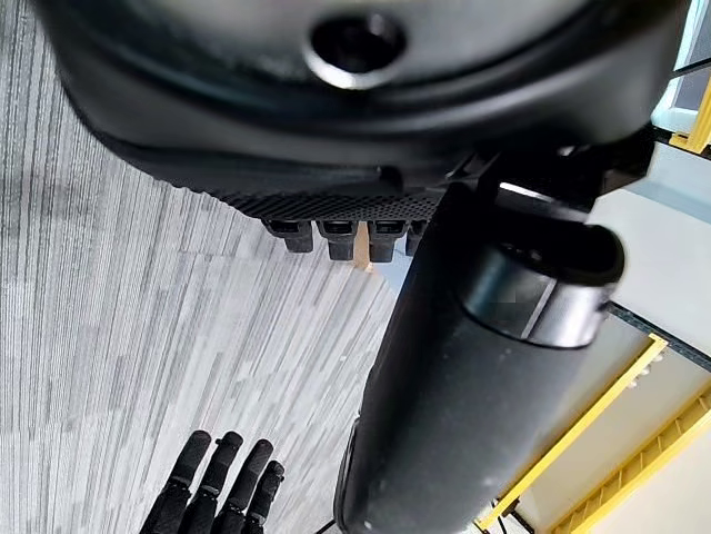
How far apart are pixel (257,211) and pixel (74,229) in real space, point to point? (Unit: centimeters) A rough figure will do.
66 centimetres
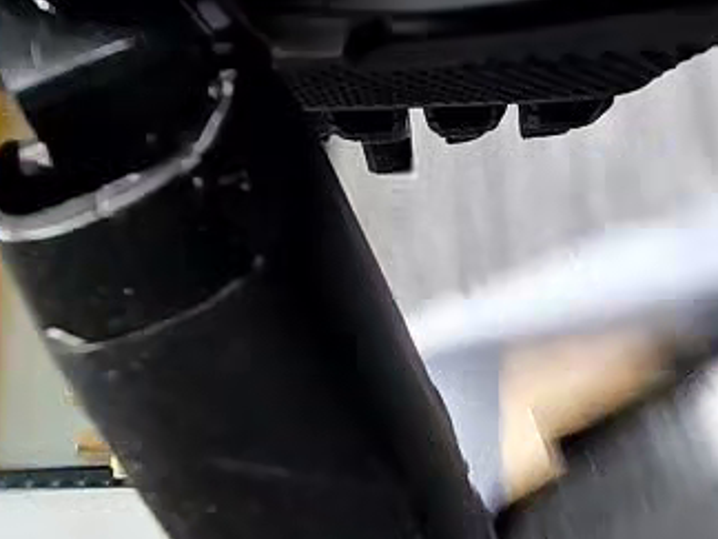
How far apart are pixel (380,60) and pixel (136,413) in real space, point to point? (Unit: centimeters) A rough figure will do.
4 centimetres
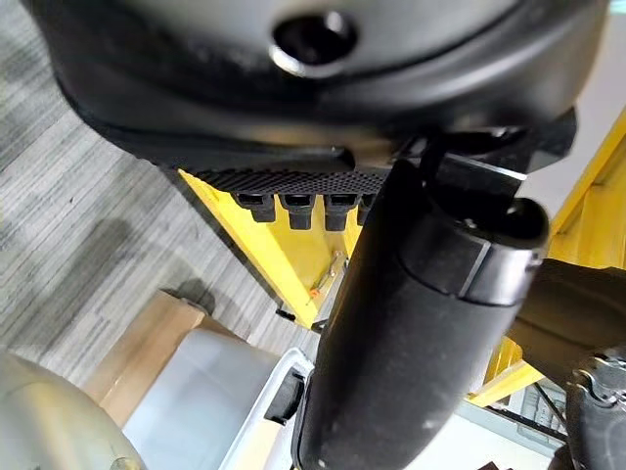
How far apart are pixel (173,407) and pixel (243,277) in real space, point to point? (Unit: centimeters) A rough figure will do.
56 centimetres
